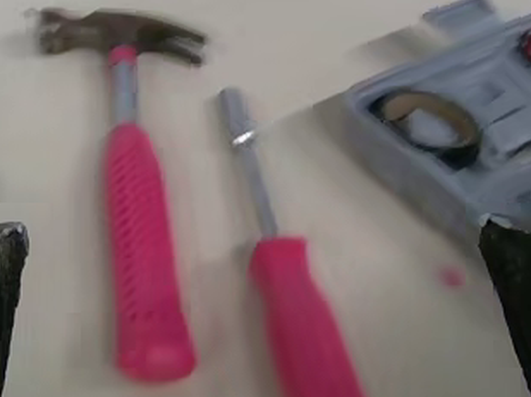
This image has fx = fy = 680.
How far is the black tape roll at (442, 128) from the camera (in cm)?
26.6
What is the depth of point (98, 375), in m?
0.184
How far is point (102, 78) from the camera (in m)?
0.281
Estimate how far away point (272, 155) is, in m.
0.260
